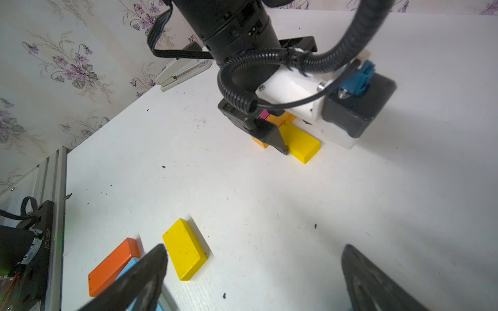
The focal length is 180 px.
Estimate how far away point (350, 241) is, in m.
0.168
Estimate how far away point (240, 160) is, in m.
0.264
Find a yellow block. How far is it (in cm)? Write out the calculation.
Location: (185, 252)
Endpoints: (170, 227), (195, 272)
Size in the image = sqrt((195 - 170)^2 + (272 - 227)^2) = 51 px
Actual size: about 6.0 cm
Depth = focal length * actual size / size in the image = 180 * 6.0 / 51 = 21.2 cm
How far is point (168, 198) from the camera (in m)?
0.270
